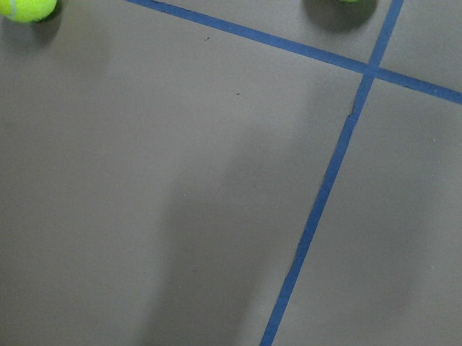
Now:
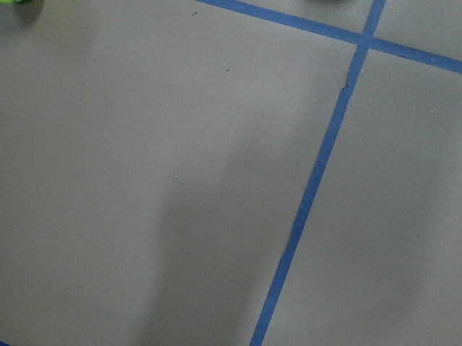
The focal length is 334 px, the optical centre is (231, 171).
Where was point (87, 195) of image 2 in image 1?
[98, 211]
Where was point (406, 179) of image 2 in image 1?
[409, 204]
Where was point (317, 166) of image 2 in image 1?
[322, 189]
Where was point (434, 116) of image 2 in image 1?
[436, 144]
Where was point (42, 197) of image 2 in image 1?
[53, 212]
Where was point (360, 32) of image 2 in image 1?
[366, 62]
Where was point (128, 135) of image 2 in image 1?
[139, 153]
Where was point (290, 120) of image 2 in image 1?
[297, 144]
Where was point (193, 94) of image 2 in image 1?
[204, 116]
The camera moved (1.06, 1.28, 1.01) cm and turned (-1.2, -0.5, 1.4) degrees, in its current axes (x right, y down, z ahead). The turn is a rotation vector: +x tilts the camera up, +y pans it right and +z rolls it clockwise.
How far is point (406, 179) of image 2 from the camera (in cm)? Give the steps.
Same point in image 1: (409, 204)
Lens distortion: small
Corrected for the turn = (409, 204) rotated by (1.2, 0.5, -1.4) degrees = (413, 193)
Disparity in y = 193 - 179 = 14 px
Pixels from centre = 193 - 171 = 22 px
Depth = (focal length * move down - pixels from centre * move ahead) / disparity = (334 * 1.28 - 22 * 1.01) / 14 = (427.52 - 22.22) / 14 = 405.3 / 14 = 28.9 cm
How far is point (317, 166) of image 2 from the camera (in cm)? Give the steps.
Same point in image 1: (322, 189)
Lens distortion: small
Corrected for the turn = (322, 189) rotated by (1.2, 0.5, -1.4) degrees = (325, 180)
Disparity in y = 180 - 166 = 14 px
Pixels from centre = 180 - 171 = 9 px
Depth = (focal length * move down - pixels from centre * move ahead) / disparity = (334 * 1.28 - 9 * 1.01) / 14 = (427.52 - 9.09) / 14 = 418.43 / 14 = 29.9 cm
